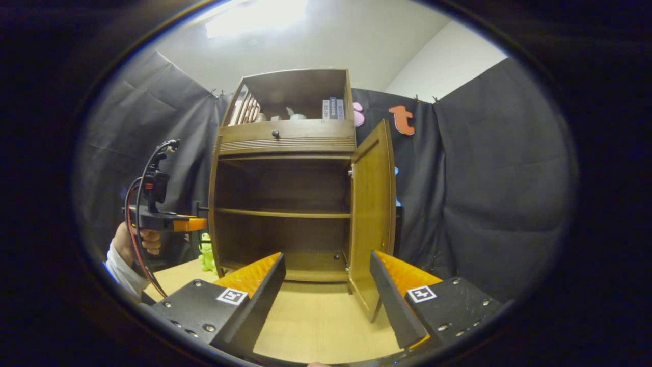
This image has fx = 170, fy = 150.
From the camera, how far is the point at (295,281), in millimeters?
598
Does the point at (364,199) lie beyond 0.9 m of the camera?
no
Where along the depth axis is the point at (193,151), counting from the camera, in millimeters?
828
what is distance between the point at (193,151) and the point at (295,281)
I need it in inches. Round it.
44
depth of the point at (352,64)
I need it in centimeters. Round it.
162
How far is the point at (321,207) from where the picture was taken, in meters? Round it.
0.90
